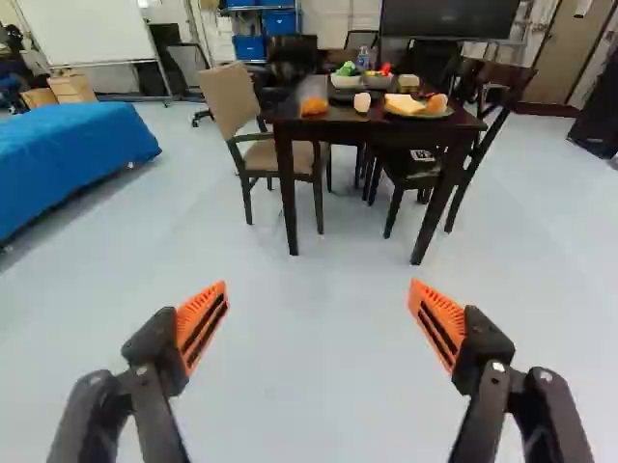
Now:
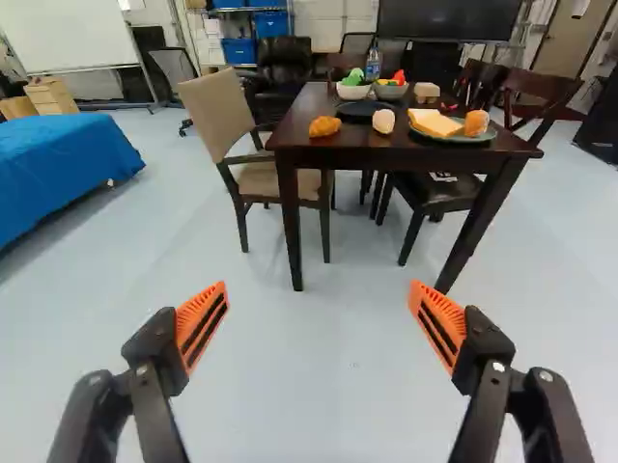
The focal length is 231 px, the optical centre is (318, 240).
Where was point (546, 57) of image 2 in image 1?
[547, 55]
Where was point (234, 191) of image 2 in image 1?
[241, 170]
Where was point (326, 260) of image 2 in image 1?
[320, 231]
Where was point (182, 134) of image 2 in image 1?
[194, 125]
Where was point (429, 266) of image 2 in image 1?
[411, 239]
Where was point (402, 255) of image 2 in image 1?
[387, 228]
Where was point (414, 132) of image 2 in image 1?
[387, 111]
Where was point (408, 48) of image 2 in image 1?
[411, 46]
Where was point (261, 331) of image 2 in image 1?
[260, 284]
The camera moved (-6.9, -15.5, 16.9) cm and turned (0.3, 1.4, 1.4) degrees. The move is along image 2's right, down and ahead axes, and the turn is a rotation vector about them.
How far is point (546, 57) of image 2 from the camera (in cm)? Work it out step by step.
In image 1: (547, 55)
Lens distortion: too large to triangulate
Depth ~ 368.9 cm
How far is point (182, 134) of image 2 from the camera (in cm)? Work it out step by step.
In image 1: (194, 125)
Lens distortion: small
With the camera's turn undone = (194, 125) rotated by (-0.3, -1.4, -1.4) degrees = (184, 128)
Parallax in y = 128 - 134 = -6 px, too small to triangulate
Depth ~ 292.3 cm
